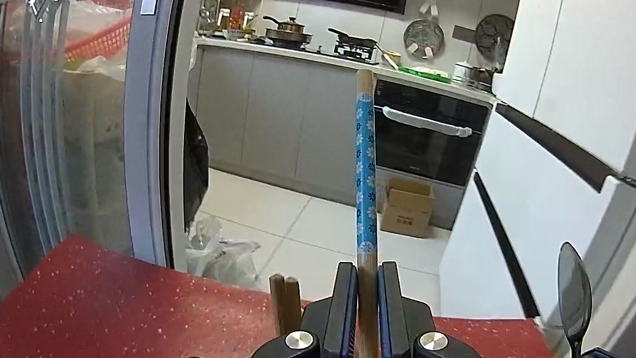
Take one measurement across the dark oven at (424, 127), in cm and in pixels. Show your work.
Real span ≈ 44.8 cm
Edge pixels: (412, 174), (434, 92)
Span in pixels = √((434 − 412)² + (174 − 92)²) = 85 px
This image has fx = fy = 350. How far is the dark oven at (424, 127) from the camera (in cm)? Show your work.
Distance = focal length × real span / span in pixels = 350 × 44.8 / 85 = 184.5 cm
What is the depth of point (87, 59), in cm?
42.9
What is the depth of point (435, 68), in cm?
212.0
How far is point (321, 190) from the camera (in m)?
1.975
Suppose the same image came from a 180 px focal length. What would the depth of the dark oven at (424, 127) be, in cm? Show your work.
Distance = focal length × real span / span in pixels = 180 × 44.8 / 85 = 94.9 cm
